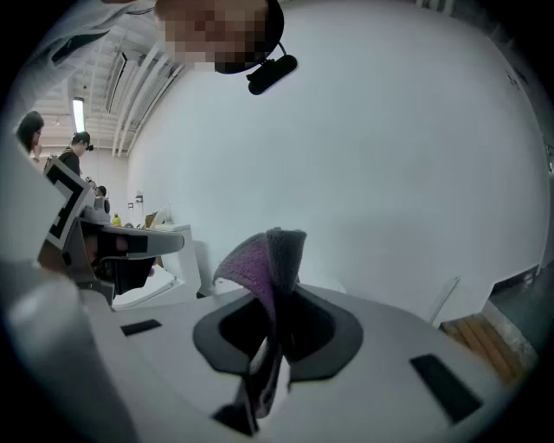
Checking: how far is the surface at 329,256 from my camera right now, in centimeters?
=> 47.7 cm.
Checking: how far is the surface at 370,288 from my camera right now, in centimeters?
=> 42.3 cm.
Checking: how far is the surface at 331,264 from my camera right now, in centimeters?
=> 47.6 cm.
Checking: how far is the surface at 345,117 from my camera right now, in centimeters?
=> 37.3 cm.
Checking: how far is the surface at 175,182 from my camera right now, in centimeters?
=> 87.8 cm.
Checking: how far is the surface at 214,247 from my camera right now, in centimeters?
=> 75.4 cm.
